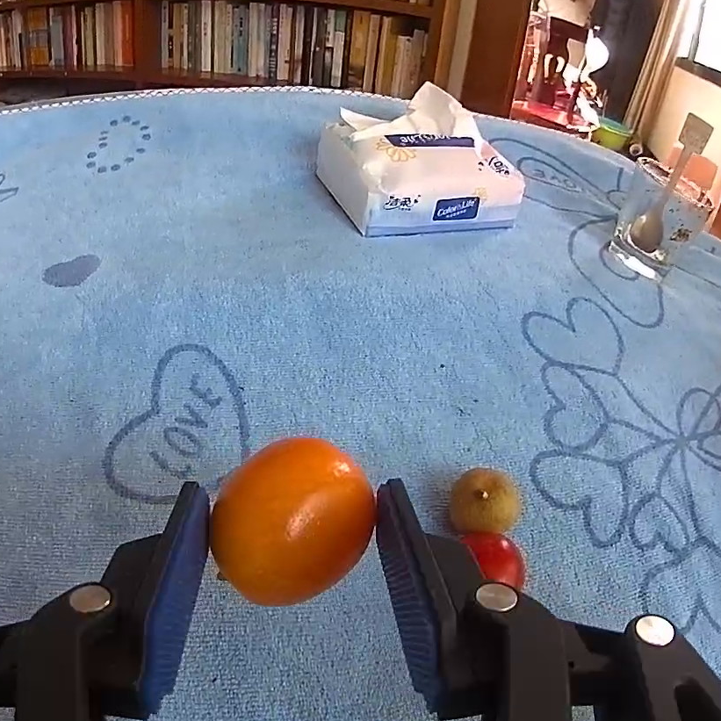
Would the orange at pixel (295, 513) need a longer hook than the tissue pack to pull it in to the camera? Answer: No
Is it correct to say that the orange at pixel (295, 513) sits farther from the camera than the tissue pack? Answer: No
